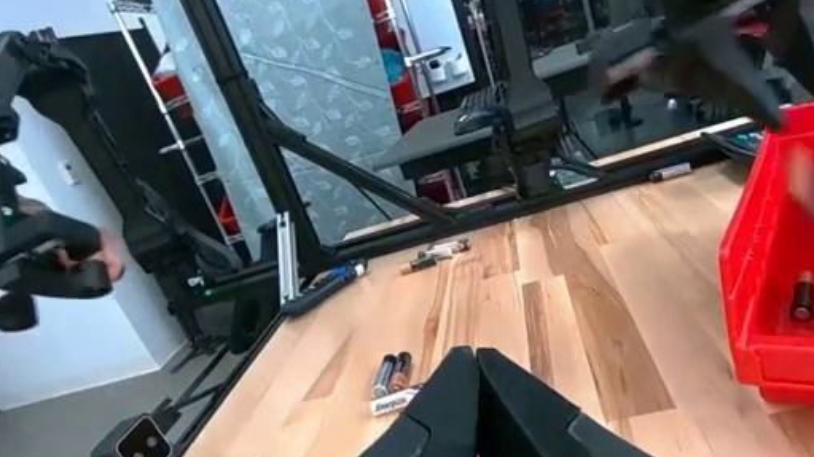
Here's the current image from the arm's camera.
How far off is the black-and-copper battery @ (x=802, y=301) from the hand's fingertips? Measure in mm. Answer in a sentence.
The straight-line distance between the gripper tips and the black-and-copper battery @ (x=802, y=301) is 348 mm.
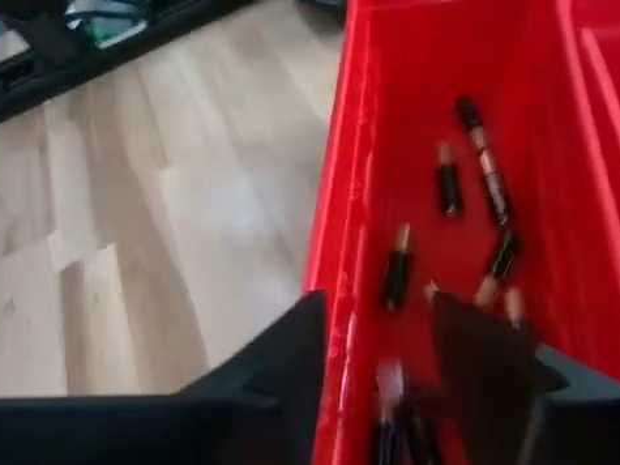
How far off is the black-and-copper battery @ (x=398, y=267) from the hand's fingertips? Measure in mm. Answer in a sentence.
The straight-line distance between the gripper tips and the black-and-copper battery @ (x=398, y=267) is 131 mm.
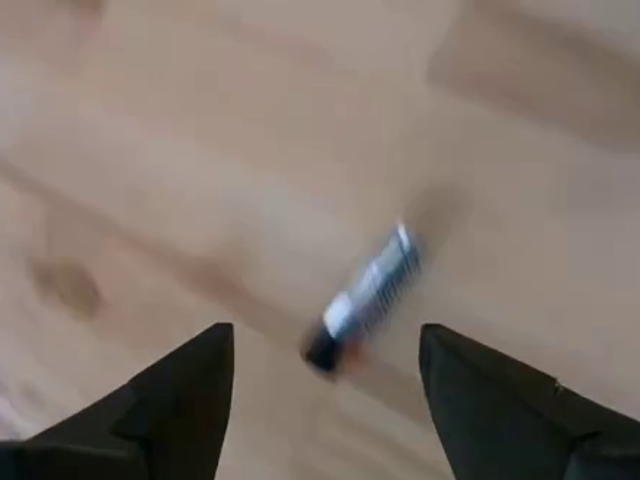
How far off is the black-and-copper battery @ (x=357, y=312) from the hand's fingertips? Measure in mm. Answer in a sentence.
The straight-line distance between the gripper tips and the black-and-copper battery @ (x=357, y=312) is 39 mm.
